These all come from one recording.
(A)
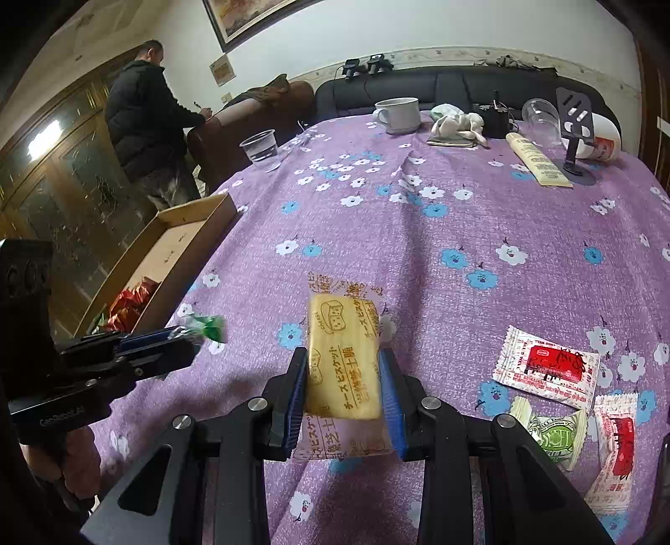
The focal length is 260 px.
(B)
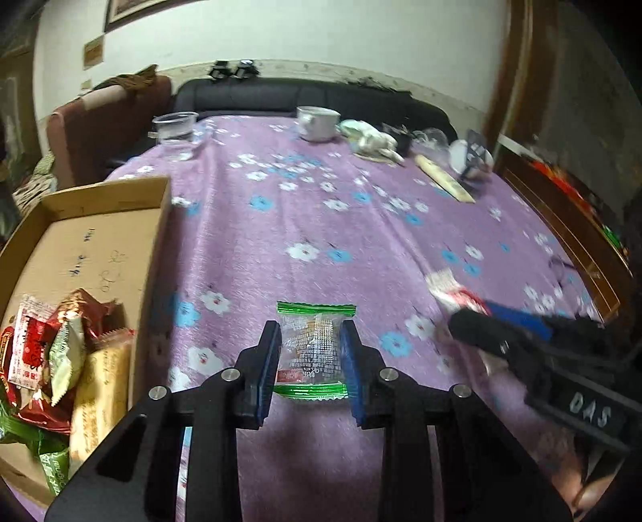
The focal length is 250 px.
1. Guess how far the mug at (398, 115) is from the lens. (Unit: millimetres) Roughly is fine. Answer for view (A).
around 392mm
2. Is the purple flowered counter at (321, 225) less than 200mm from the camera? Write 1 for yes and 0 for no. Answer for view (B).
0
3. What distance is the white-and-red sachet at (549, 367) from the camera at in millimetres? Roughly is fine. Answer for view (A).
around 107mm
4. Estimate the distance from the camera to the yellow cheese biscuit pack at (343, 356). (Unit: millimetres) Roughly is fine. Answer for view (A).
around 114mm
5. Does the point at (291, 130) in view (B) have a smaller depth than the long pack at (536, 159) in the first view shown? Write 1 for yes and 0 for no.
0
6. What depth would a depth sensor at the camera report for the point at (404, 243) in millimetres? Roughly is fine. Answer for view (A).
around 217mm
